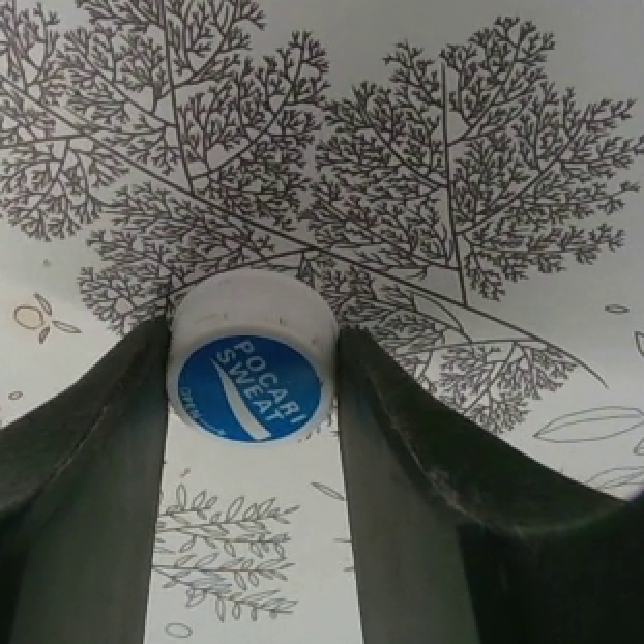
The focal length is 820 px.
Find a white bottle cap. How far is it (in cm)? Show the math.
Pixel: (249, 375)
Edge pixels: (245, 444), (257, 270)
Size in pixels = sqrt((257 - 245)^2 + (444 - 270)^2) = 174 px
Real size: about 3.0 cm
Depth = focal length * real size / size in pixels = 820 * 3.0 / 174 = 14.1 cm
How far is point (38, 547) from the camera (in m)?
0.060
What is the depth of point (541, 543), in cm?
4.5
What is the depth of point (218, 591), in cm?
19.3
